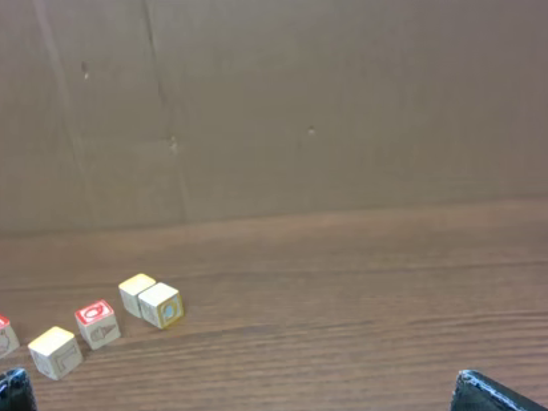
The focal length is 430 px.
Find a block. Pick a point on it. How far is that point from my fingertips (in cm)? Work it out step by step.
Where the fingertips would meet: pixel (238, 393), depth ≈ 9.5 cm
Block: pixel (55, 351), depth ≈ 36.8 cm
Ahead = object depth - fingertip depth = 36.8 - 9.5 = 27.3 cm
Right of the fingertips ≈ -15.8 cm
Down from the fingertips ≈ 6.5 cm
Distance = sqrt(ahead^2 + right^2 + down^2) = sqrt(27.3^2 + (-15.8)^2 + 6.5^2) = 32.2 cm
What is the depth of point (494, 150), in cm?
56.3
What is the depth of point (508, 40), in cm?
50.6
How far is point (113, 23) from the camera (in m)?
0.55
